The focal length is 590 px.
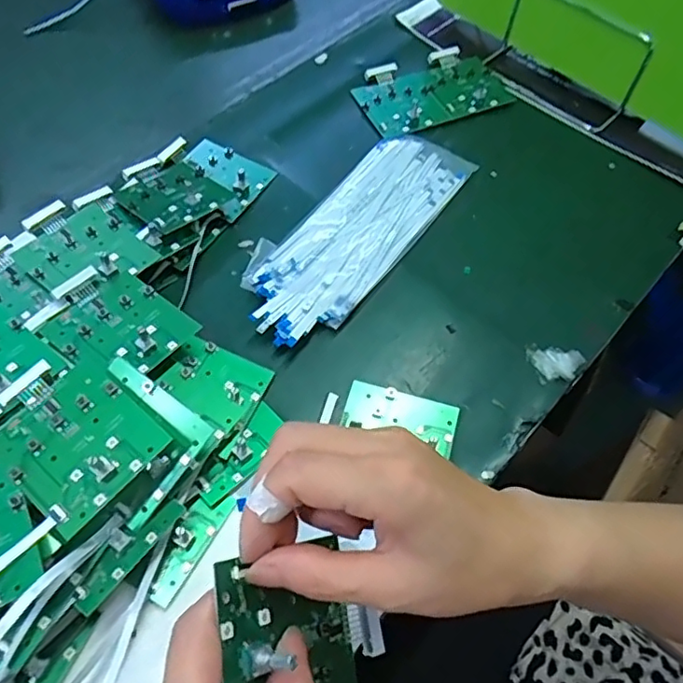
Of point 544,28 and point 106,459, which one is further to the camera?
point 544,28

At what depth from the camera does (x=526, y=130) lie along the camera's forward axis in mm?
618

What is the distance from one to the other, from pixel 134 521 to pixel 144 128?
16.05 inches

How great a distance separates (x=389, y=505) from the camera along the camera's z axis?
0.697 ft

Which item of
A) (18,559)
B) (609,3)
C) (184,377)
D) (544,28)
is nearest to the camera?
(18,559)

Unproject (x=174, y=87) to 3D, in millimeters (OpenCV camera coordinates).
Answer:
(-179, -272, 635)

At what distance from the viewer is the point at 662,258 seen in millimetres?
515

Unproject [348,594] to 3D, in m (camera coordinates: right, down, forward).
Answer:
(0.003, 0.095, 0.222)

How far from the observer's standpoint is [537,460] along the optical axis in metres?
1.08

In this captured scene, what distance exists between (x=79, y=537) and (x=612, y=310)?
1.382ft

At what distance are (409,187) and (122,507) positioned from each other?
0.36 m

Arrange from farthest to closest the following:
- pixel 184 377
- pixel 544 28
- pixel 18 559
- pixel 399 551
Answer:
pixel 544 28 → pixel 184 377 → pixel 18 559 → pixel 399 551

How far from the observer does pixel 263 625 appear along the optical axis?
23.6 centimetres

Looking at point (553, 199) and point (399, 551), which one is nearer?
point (399, 551)

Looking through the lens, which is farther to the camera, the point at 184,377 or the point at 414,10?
the point at 414,10

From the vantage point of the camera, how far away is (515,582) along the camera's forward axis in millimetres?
226

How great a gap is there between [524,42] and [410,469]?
0.61m

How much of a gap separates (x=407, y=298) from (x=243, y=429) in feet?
0.58

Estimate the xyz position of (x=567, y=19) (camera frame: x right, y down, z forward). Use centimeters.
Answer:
(22.9, -32.6, 60.0)

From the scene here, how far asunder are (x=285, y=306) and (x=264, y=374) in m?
0.06

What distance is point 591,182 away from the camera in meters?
0.57

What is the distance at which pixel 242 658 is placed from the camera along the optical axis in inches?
8.81

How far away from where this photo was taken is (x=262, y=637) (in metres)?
0.23
